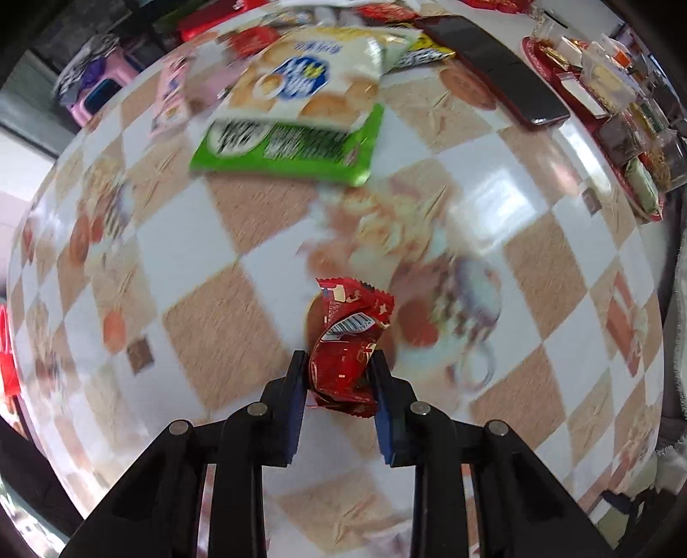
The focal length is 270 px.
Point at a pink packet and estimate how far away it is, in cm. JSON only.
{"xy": [172, 99], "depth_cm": 11.9}
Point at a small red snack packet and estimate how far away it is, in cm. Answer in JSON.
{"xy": [348, 344], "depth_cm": 9.9}
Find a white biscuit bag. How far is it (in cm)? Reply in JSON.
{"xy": [305, 77], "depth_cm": 11.3}
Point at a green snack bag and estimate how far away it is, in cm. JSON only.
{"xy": [292, 150], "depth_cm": 12.1}
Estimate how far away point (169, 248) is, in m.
0.126
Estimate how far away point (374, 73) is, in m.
0.110
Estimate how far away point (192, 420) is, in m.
0.117
